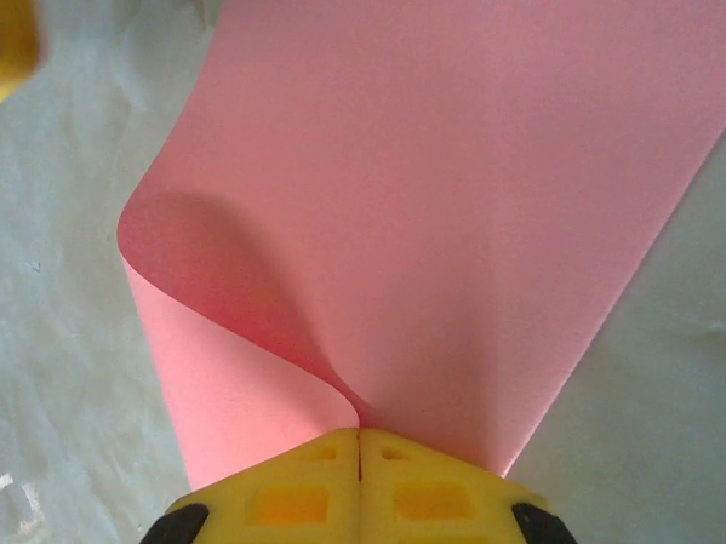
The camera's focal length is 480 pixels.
[request] I want to know how far the spot at (x=350, y=337) is from the camera. Reply in plain English.
[reply] Maybe 9.2 centimeters.
[request] Does the spot at (x=24, y=345) appear closer to the camera than the spot at (x=108, y=313) in this picture? True or false?
[reply] False.
[request] Looking at this photo, what's the depth of the spot at (x=84, y=196)? Reply in plain English.
[reply] Its depth is about 14.3 centimeters.
[request] How far does the camera sit from the spot at (x=646, y=511)? Reply in plain English.
[reply] Its depth is about 6.9 centimeters.
[request] Now find how far the spot at (x=108, y=313) is from the spot at (x=509, y=298). Reply in plain English.
[reply] 12.0 centimeters
[request] I need the actual distance from the spot at (x=24, y=345) to the spot at (x=84, y=196), not the on-screen one. Reply in plain English.
[reply] ~7.2 centimeters
[request] Estimate how far from the lens the spot at (x=335, y=222) is. Reply in plain English.
[reply] Approximately 9.2 centimeters.
